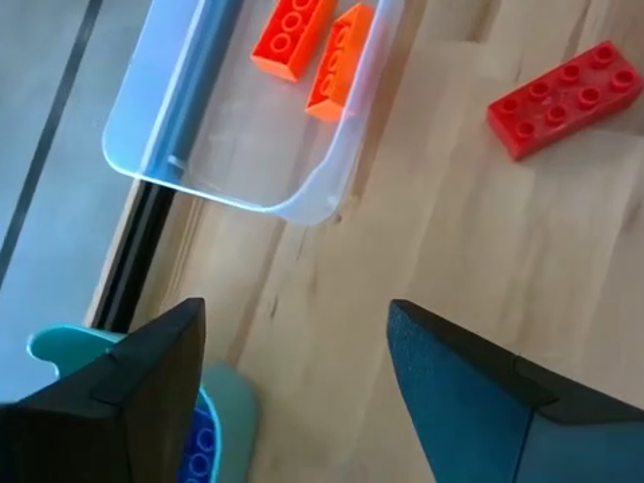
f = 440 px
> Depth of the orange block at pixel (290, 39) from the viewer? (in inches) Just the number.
11
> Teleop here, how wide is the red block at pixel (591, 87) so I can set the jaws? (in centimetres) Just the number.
3
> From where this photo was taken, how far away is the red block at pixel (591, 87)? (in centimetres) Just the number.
22
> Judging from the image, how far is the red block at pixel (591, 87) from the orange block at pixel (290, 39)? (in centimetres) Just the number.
18
